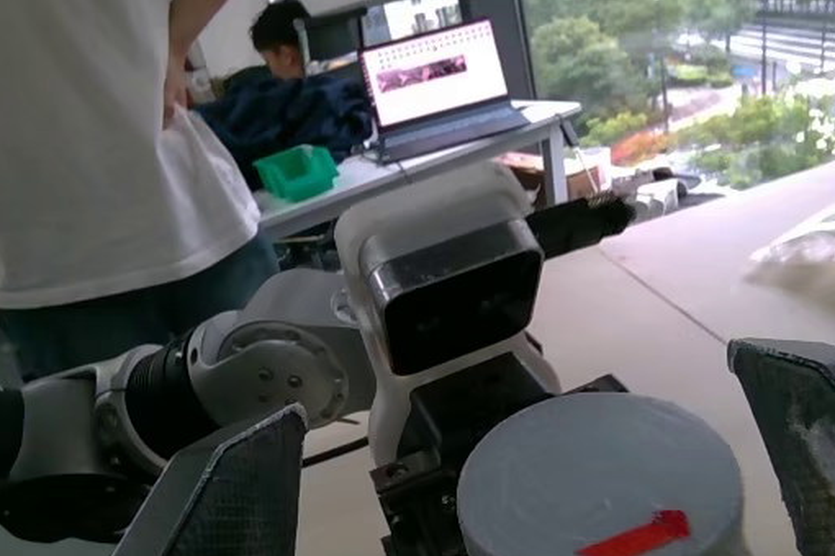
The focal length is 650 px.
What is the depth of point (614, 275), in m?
0.597
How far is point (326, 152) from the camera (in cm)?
133.7
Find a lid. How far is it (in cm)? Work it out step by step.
Pixel: (600, 483)
Edges: (459, 512), (742, 504)
Apparent size = √((742 − 459)² + (512 − 504)²) = 283 px
True size ≈ 3.9 cm
Distance from the camera = focal length × true size / apparent size = 650 × 3.9 / 283 = 9.0 cm
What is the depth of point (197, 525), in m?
0.069
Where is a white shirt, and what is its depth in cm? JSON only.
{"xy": [94, 121], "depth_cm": 88.0}
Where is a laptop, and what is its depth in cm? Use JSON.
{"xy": [437, 80], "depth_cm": 150.4}
